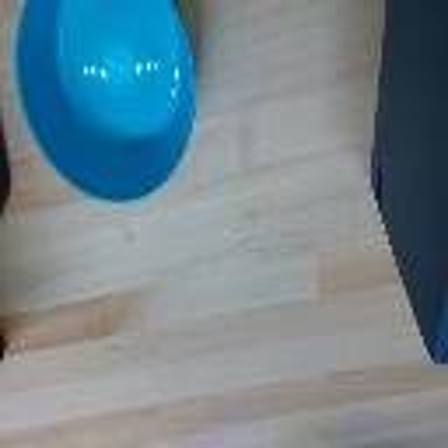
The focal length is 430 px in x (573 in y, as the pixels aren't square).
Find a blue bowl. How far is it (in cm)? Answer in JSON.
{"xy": [106, 89], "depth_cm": 32.9}
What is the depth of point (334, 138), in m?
0.35
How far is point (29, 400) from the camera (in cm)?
44.5
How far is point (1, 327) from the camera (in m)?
0.41
